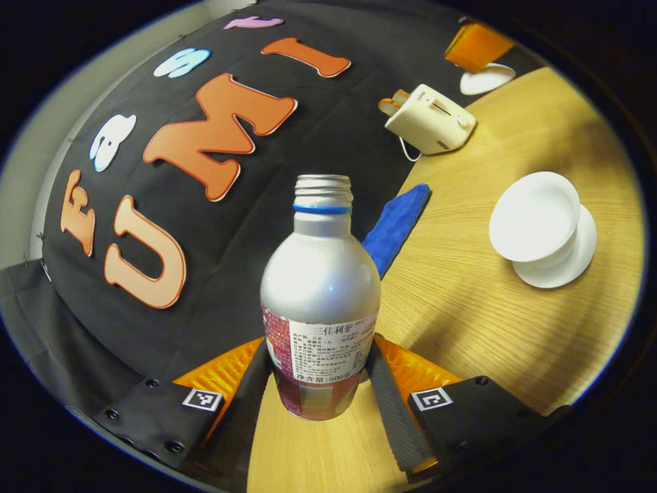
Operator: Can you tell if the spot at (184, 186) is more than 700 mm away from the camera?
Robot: No
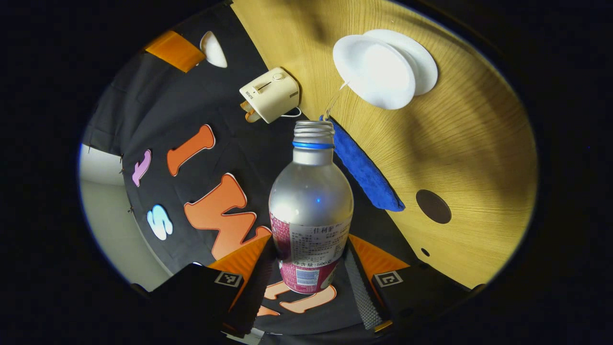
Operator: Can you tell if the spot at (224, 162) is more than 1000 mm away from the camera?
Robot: No
